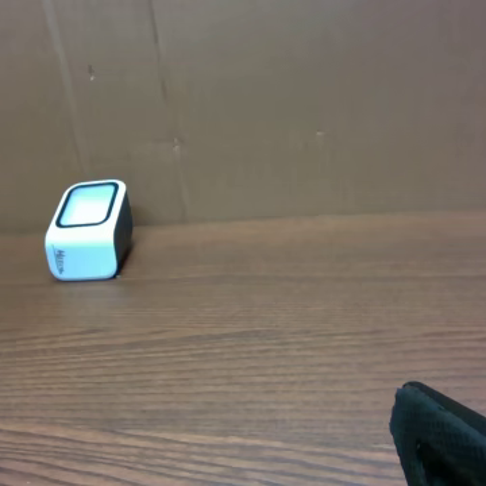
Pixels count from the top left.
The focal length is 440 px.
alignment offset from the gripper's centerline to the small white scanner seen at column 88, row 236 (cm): 12 to the left, 14 down
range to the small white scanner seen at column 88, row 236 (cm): 51
